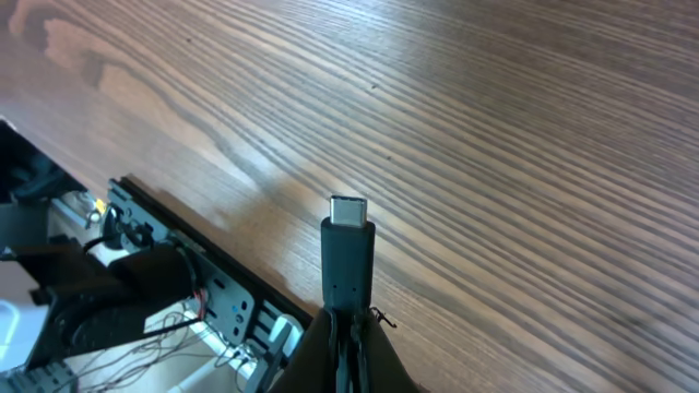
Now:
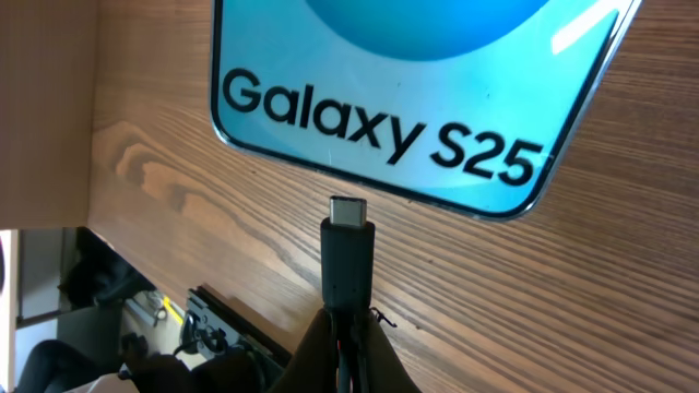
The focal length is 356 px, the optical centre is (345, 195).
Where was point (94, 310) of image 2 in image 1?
[13, 208]
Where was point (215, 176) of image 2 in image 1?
[140, 43]
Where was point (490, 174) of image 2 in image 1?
out of view
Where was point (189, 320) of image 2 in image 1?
[111, 213]
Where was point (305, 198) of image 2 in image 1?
[251, 77]
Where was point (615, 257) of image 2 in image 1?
[589, 162]
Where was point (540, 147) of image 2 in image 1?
moved
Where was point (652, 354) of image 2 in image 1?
[599, 262]
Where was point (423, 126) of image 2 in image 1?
out of view
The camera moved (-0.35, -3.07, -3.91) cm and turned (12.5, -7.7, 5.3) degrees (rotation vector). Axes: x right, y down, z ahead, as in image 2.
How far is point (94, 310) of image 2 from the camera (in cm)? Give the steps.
Match in image 1: (13, 208)
Lens distortion: small
Corrected for the turn = (13, 208) rotated by (-12.5, 7.7, -5.3) degrees = (88, 309)
Disparity in x = 88 - 94 = -6 px, too small to triangulate
Depth by eye ~ 209.3 cm
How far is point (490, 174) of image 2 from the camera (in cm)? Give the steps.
Match in image 1: out of view, so can't triangulate
Depth by eye ~ 7.2 cm
